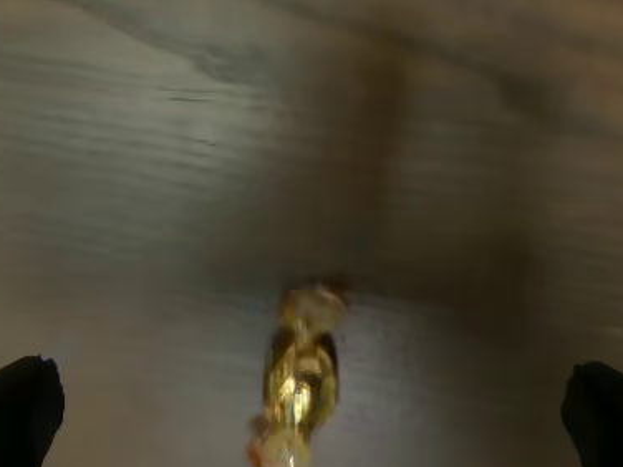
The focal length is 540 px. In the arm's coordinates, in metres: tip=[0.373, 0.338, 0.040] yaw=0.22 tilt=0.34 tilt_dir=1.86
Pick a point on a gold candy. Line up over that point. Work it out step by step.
Gold candy: pixel (302, 375)
Spot straight below the gripper: (326, 274)
Offset right in the picture: about -0.005 m
Offset up in the picture: about -0.024 m
Picture right, in the arm's axes = (cos(yaw), sin(yaw)) = (cos(0.22), sin(0.22)) = (0.976, 0.218)
Picture up, in the arm's axes = (-sin(yaw), cos(yaw)) = (-0.218, 0.976)
Move = offset right * picture right + offset up * picture up = -0.005 * (0.976, 0.218) + (-0.024) * (-0.218, 0.976) = (0.000, -0.025) m
New position = tip + move = (0.373, 0.338) + (0.000, -0.025) = (0.373, 0.313) m
Length of the move = sqrt(0.000^2 + (-0.025)^2) = 0.025 m
Lined up before moving (within 0.02 m)? 0.025 >= 0.02, so no
